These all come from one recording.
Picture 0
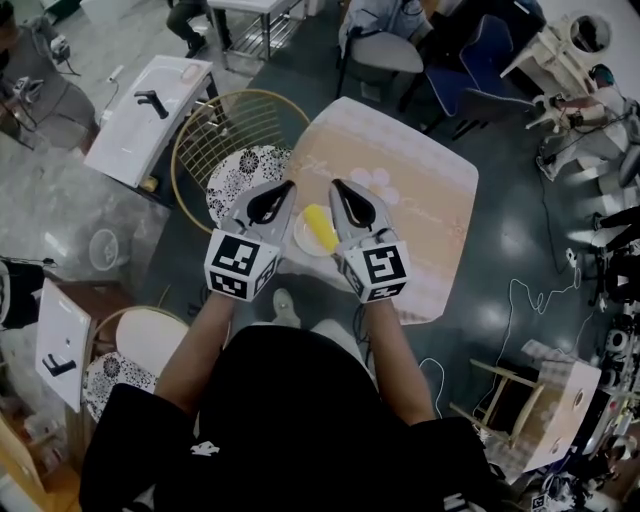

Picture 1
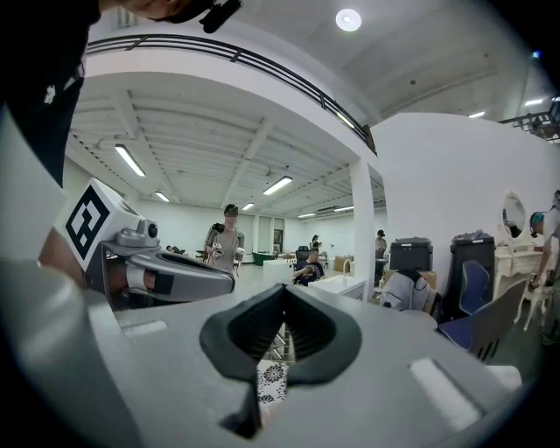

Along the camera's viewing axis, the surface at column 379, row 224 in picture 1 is 4.2 metres out.
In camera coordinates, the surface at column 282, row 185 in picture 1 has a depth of 2.8 metres.
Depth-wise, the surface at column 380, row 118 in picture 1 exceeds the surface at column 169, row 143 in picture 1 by 1.9 metres.
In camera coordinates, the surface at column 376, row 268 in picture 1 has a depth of 2.5 metres.
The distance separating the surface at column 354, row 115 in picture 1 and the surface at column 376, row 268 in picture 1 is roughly 5.4 metres.
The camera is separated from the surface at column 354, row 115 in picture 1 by 3.9 metres.
